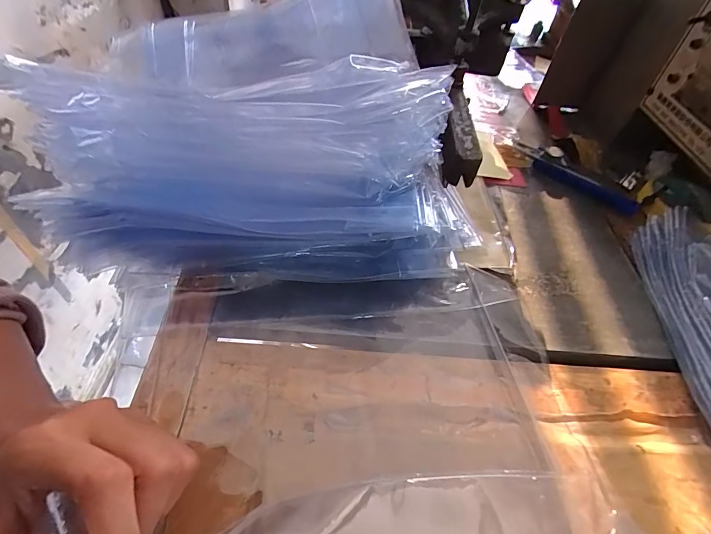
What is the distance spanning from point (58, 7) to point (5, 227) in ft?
1.471

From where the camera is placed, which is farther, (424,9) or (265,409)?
(424,9)

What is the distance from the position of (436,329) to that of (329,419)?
0.113 meters

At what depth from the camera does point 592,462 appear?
24.9cm

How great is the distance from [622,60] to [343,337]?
21.60 inches

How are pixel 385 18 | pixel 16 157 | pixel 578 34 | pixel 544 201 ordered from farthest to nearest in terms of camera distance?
pixel 16 157 > pixel 578 34 > pixel 544 201 > pixel 385 18

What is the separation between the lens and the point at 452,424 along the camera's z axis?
0.260 meters

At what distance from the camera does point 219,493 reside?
0.709 feet

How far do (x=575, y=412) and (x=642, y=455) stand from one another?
0.148ft

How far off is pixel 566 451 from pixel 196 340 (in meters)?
0.273

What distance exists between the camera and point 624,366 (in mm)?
306

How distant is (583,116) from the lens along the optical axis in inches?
22.52

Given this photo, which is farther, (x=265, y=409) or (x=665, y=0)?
(x=665, y=0)

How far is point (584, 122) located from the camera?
577mm

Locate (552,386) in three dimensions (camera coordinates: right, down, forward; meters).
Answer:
(0.153, 0.093, 0.288)

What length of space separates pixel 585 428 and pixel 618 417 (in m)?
0.029

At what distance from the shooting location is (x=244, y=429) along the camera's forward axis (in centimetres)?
23.6

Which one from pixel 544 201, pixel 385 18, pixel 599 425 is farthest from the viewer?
pixel 544 201

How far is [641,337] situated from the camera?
32.2 centimetres

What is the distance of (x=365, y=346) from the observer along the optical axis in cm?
29.0

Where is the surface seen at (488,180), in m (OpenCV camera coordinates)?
(0.155, -0.101, 0.431)

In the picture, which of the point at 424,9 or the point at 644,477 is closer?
the point at 644,477

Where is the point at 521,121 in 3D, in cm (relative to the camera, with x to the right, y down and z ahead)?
(23.9, -20.9, 53.0)
